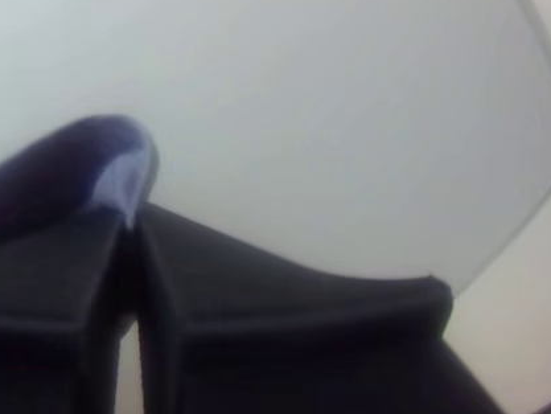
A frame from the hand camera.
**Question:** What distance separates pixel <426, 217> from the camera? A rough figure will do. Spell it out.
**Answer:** thirty-one inches

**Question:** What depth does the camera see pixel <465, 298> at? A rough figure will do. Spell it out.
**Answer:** thirty-three inches

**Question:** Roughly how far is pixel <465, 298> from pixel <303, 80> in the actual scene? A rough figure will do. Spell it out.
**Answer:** twenty-one inches

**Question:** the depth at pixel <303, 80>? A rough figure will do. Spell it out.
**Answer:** twenty-seven inches

